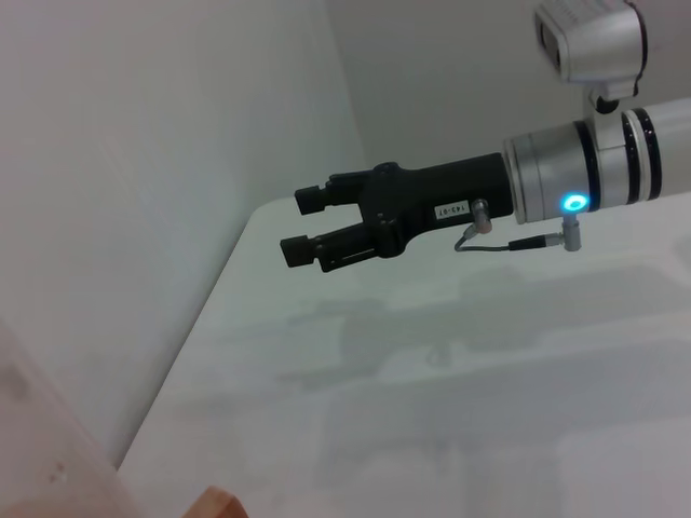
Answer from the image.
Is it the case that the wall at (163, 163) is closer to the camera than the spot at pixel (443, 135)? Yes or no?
Yes
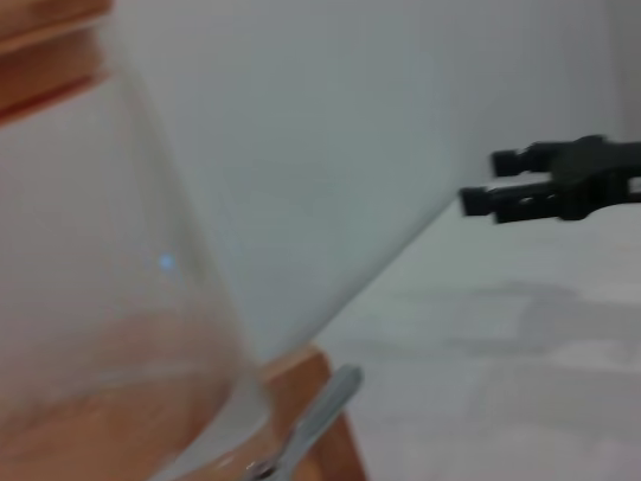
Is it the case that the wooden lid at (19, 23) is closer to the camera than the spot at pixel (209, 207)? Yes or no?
Yes
